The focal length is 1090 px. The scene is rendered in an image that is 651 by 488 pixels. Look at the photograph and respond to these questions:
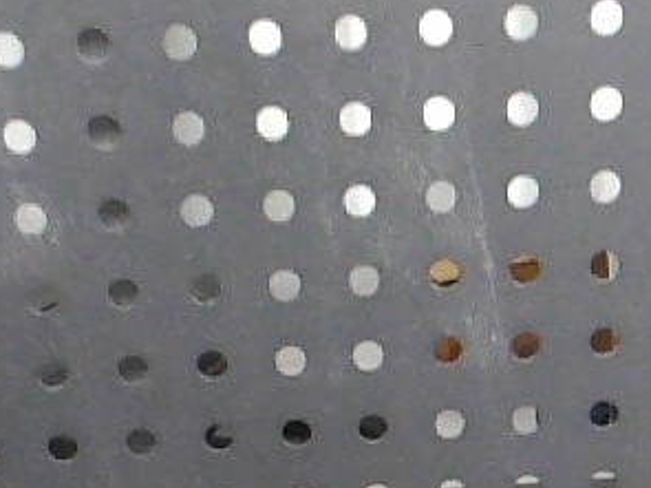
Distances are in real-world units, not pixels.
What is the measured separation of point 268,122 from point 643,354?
89 millimetres

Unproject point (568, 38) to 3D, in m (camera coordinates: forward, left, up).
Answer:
(0.206, -0.046, 0.039)

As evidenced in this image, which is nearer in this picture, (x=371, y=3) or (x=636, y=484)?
(x=371, y=3)

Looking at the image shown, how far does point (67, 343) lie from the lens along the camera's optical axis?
0.728ft

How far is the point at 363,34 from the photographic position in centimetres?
20.7

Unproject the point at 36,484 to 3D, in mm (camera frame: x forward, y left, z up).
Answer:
(228, 60, -50)

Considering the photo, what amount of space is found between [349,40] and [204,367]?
2.83 inches

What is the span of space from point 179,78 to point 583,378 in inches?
3.95

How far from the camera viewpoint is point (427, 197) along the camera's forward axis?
214 millimetres

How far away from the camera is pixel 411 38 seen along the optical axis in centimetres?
20.7

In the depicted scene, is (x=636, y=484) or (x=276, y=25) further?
(x=636, y=484)

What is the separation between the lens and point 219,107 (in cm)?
21.0

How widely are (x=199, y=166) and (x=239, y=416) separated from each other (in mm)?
52

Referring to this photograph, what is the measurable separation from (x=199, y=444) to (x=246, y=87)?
0.07 m

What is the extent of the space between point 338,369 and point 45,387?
0.196ft

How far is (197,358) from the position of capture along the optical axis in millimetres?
221

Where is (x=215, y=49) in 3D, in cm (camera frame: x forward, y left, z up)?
(20.8, 2.0, 3.6)

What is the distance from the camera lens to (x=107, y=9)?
20.6cm

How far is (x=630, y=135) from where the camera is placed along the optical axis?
0.21m

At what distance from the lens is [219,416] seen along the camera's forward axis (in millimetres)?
224
